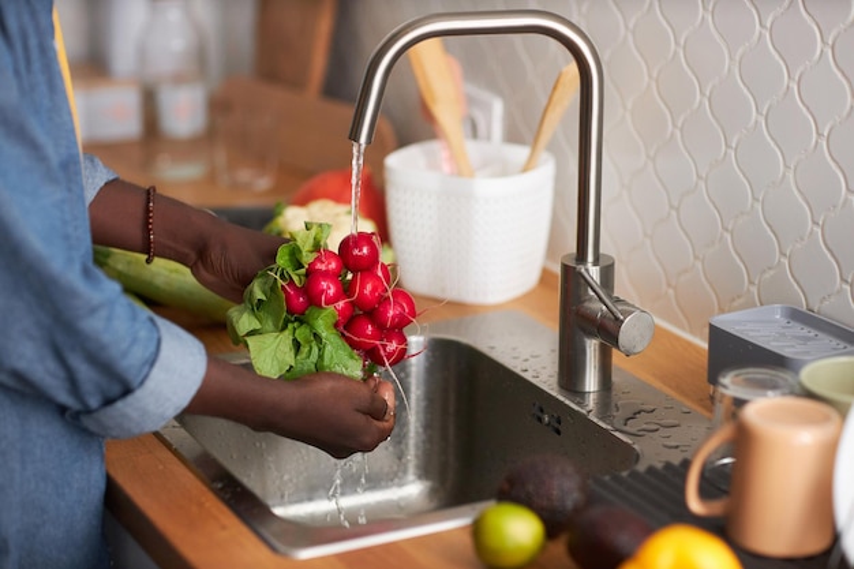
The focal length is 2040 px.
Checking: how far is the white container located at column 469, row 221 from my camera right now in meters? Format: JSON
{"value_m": 1.86}

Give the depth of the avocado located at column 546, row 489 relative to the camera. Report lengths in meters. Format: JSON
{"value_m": 1.41}

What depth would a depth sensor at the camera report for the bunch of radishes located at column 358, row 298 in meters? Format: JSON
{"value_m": 1.58}

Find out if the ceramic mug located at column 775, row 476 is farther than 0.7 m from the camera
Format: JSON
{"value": true}

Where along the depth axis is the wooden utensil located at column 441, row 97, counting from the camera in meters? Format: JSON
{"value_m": 1.88}

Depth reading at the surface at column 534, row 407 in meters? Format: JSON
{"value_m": 1.71}

